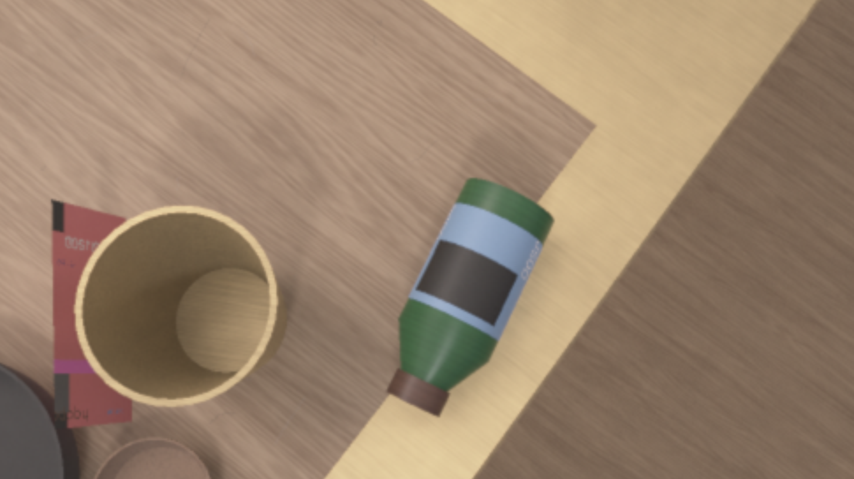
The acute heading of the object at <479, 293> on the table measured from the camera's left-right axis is 64°.
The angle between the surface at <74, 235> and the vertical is 16°.
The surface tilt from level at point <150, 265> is 81°.
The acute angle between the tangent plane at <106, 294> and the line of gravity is 9°.
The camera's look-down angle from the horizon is 79°.
